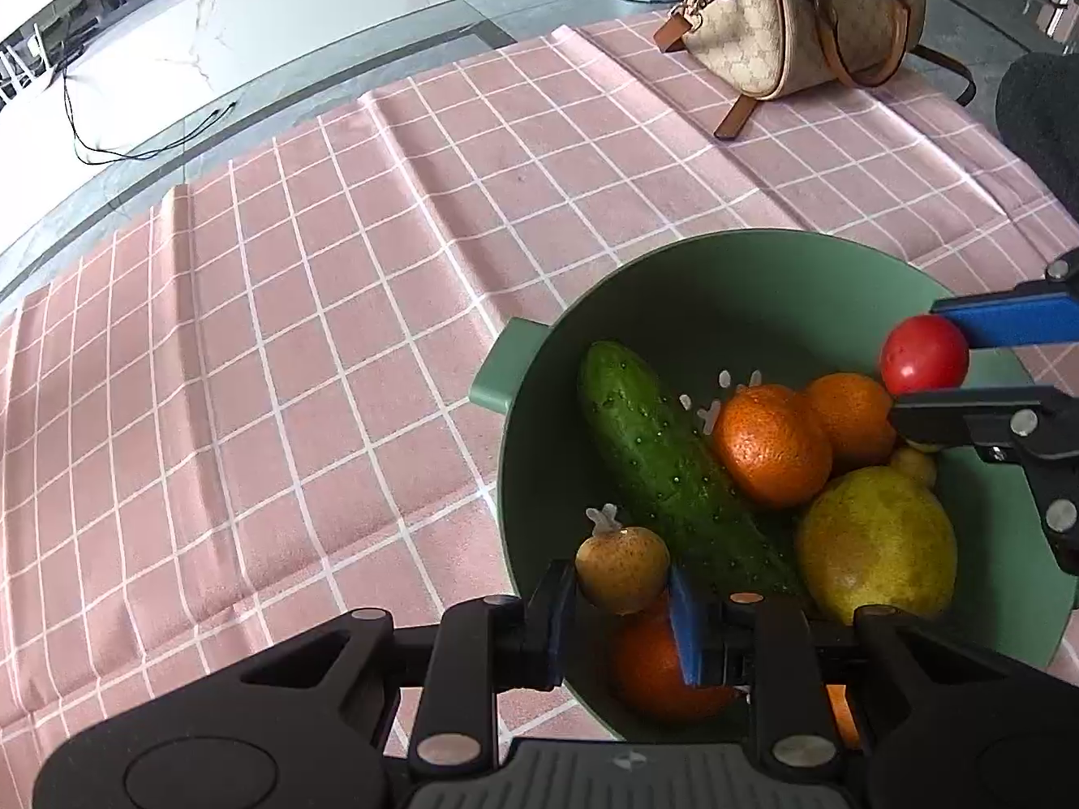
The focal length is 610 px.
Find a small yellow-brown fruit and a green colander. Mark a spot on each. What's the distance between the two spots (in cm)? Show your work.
Small yellow-brown fruit: pixel (623, 568), depth ≈ 14.5 cm
Green colander: pixel (754, 268), depth ≈ 22.1 cm
Offset across the image ≈ 10.7 cm
Depth offset = 22.1 − 14.5 = 7.6 cm
Distance = √(offset across the image² + depth offset²) = √(10.7² + 7.6²) = 13.1 cm
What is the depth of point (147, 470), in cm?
24.1
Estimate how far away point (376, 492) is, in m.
0.242
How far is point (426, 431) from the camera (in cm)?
25.6
